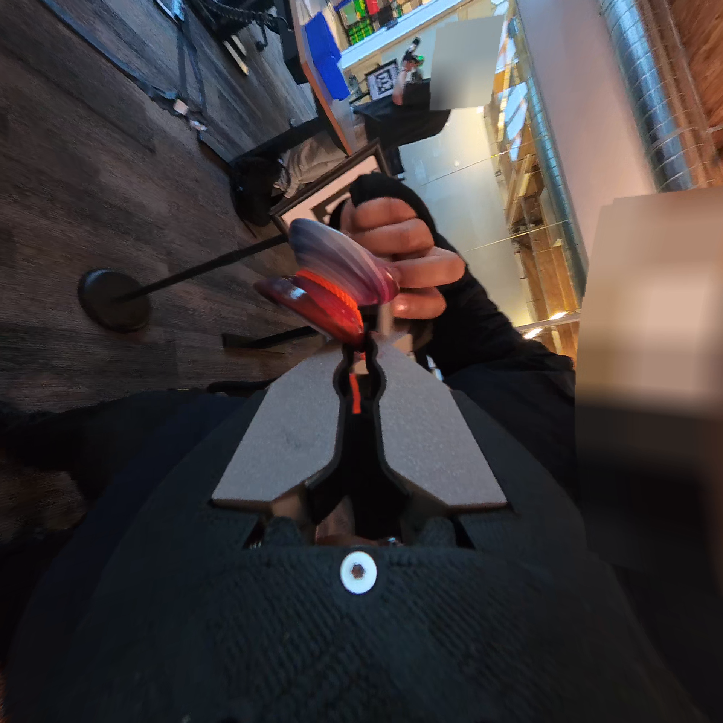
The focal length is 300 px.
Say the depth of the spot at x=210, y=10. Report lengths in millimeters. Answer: 2037 mm
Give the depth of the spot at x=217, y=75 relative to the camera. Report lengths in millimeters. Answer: 2059 mm
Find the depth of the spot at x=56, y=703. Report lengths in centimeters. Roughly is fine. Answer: 4 cm
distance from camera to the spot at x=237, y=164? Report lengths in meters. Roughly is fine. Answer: 1.89 m
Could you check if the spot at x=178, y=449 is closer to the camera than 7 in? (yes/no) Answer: No
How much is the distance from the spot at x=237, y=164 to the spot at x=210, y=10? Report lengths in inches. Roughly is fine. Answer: 46 in
